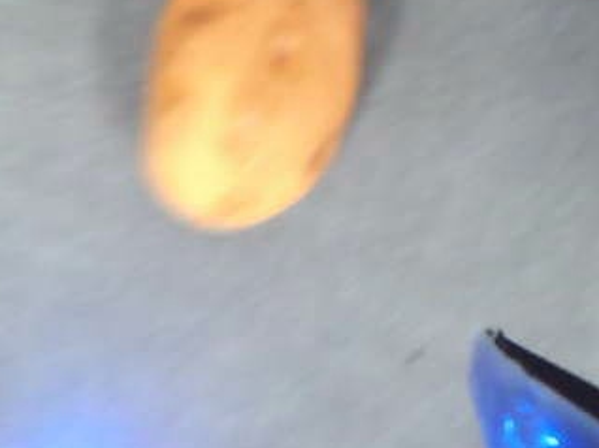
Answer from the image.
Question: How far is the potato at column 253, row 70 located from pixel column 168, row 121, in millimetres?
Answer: About 31 mm, straight-line.

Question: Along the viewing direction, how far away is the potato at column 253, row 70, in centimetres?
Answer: Estimated at 25 cm.

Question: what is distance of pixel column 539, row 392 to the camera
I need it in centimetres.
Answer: It's roughly 9 cm from the lens.

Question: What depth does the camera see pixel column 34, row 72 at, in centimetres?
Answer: Somewhere near 30 cm.

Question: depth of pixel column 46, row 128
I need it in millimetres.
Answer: It's about 300 mm away.

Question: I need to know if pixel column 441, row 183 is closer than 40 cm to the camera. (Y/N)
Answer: Y

